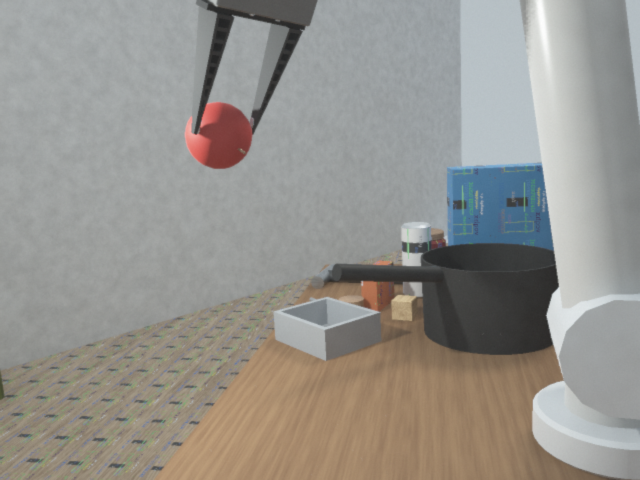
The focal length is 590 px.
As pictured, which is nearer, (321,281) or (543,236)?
(543,236)

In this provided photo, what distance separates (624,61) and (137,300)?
10.745ft

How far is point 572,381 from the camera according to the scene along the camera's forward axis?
19.97 inches

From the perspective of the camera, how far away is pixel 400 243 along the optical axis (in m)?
5.307

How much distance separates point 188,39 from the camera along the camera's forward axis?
353.5cm

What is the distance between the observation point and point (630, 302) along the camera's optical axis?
483mm

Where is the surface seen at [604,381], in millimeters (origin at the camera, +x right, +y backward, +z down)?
(242, -500, 120)

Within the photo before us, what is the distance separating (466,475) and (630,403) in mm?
152

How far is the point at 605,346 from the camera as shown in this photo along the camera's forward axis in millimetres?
494

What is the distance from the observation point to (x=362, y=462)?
1.808 ft

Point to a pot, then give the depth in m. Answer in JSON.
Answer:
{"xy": [477, 296], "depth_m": 0.781}

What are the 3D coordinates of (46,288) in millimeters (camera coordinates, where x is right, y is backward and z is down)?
(-1418, -3049, 251)

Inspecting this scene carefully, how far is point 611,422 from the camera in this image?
522 mm

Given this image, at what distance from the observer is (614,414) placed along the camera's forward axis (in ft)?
1.650

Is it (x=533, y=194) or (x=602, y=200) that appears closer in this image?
(x=602, y=200)

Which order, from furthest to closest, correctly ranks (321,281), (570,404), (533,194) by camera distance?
(321,281) > (533,194) > (570,404)

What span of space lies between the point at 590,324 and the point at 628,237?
0.260 feet

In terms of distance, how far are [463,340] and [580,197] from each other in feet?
1.157
